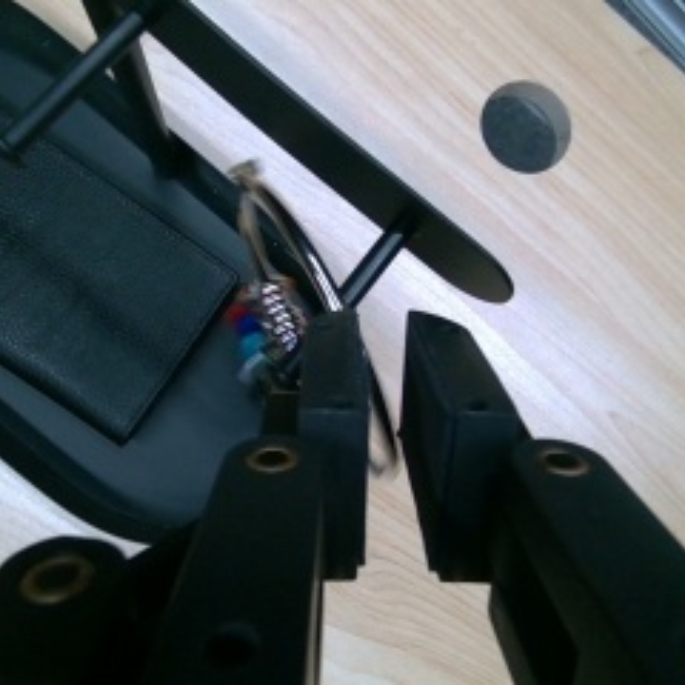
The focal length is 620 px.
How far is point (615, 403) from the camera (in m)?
0.328
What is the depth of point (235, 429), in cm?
30.0
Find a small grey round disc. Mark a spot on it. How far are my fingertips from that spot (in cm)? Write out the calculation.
Where the fingertips would meet: at (379, 378), depth ≈ 11.2 cm
Small grey round disc: at (526, 121), depth ≈ 33.0 cm
Forward = object depth − fingertip depth = 33.0 − 11.2 = 21.8 cm
Right of the fingertips ≈ 9.6 cm
Down from the fingertips ≈ -12.4 cm
Straight-line distance = √(forward² + right² + down²) = √(21.8² + 9.6² + (-12.4)²) = 26.9 cm
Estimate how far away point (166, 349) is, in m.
0.282
